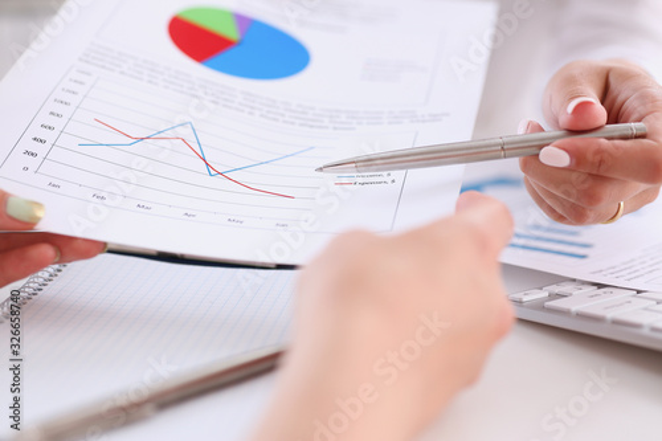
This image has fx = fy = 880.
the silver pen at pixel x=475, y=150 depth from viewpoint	36cm.
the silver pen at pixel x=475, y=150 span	14cm.
